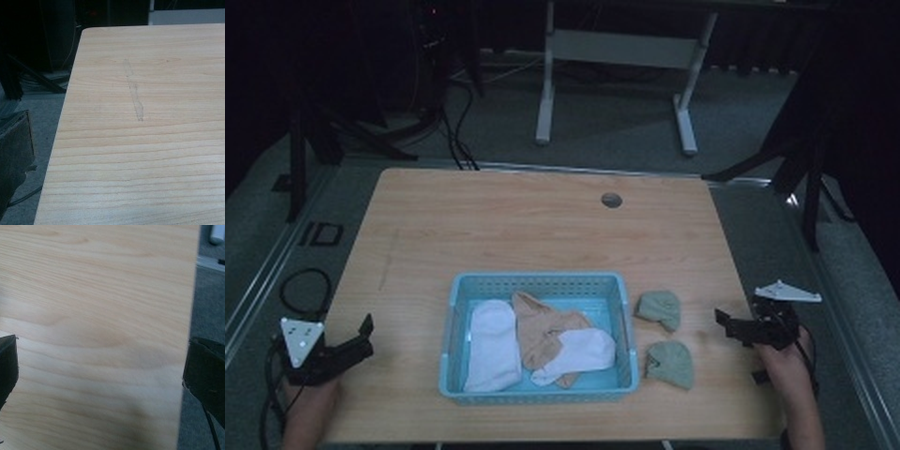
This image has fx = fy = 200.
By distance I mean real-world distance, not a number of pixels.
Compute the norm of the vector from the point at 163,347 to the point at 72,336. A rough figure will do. about 67 mm
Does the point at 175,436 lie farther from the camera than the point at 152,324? no
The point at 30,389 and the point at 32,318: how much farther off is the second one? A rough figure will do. about 26 mm
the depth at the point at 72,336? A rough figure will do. about 148 mm
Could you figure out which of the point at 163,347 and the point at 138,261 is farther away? the point at 138,261
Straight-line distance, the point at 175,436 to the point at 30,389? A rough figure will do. about 92 mm
